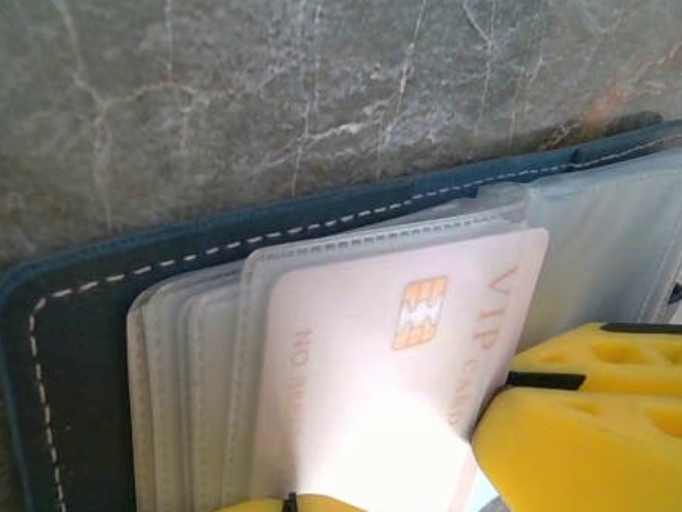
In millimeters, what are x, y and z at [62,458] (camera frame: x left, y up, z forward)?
(33, -24, 66)

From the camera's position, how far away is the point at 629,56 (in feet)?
0.414

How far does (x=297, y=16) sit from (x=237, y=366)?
0.137 feet

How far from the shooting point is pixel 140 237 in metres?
0.064

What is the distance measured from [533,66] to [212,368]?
2.83 inches

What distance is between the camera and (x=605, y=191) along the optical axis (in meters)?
0.126

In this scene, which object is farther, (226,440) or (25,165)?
(226,440)

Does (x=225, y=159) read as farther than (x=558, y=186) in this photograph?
No

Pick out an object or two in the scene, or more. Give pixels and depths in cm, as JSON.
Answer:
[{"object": "pale pinkish credit card", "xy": [392, 359], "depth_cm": 9.3}]

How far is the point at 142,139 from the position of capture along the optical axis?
0.060 m

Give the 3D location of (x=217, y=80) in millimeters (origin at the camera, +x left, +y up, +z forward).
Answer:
(13, 18, 64)

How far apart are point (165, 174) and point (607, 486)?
3.20 inches

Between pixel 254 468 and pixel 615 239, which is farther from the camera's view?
pixel 615 239

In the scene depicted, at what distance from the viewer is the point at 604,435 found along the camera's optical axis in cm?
9.7

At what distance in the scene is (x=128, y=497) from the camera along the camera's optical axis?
76 millimetres

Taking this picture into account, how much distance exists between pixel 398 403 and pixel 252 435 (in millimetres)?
28

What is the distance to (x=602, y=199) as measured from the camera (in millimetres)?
126

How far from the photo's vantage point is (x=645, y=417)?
0.337ft
